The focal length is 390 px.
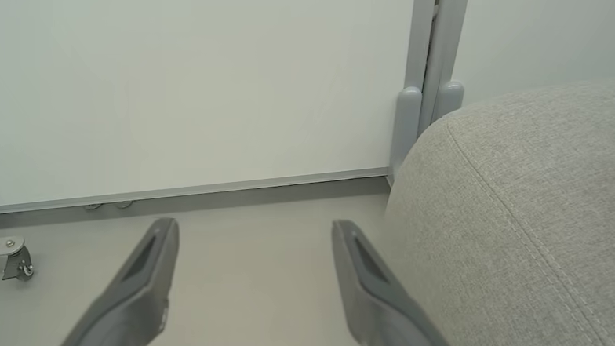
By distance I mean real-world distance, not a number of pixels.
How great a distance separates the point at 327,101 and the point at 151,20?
0.310 meters

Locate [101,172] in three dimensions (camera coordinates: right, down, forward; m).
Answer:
(-0.399, -0.003, 0.699)

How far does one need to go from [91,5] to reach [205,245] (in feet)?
1.462

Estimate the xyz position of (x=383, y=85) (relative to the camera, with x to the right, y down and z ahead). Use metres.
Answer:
(0.121, -0.143, 0.678)

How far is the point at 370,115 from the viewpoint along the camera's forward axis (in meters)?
0.708

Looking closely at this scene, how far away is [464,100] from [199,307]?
0.568 meters

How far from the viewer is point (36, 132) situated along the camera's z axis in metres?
0.632

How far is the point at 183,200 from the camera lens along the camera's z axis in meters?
0.828

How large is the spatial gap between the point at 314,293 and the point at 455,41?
1.486ft

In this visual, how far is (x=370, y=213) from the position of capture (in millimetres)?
775

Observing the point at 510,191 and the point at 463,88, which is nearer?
the point at 510,191

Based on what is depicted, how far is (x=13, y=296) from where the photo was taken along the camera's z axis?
624 millimetres

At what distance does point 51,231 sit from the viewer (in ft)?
2.493

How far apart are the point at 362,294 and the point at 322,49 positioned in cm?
58.5

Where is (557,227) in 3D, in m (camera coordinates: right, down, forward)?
(0.161, 0.036, 0.278)

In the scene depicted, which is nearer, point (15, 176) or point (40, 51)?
point (40, 51)

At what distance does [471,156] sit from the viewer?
1.195ft

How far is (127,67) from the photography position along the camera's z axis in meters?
0.596

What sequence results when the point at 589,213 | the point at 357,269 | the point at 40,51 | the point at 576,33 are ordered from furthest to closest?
the point at 576,33, the point at 40,51, the point at 589,213, the point at 357,269

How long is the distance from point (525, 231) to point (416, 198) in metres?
0.121

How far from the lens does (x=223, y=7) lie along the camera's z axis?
57.0 centimetres

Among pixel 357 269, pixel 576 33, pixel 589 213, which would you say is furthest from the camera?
pixel 576 33
